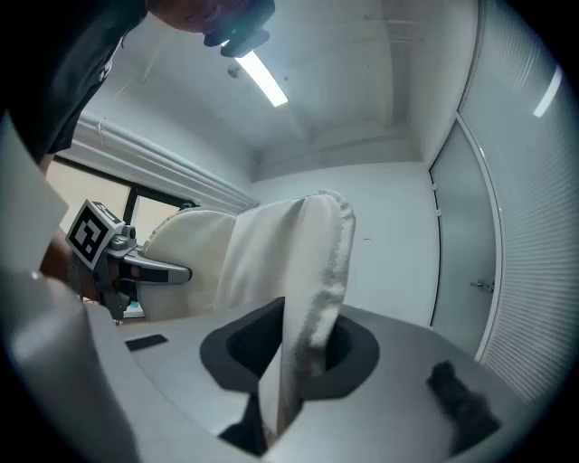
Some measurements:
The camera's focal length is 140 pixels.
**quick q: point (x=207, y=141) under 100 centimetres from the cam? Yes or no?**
no

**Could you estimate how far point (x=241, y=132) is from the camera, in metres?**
2.397

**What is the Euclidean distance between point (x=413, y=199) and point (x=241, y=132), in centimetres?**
324.6

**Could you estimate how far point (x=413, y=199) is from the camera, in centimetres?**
136.1

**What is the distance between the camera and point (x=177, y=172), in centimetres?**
153.2

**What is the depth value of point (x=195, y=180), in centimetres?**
178.5

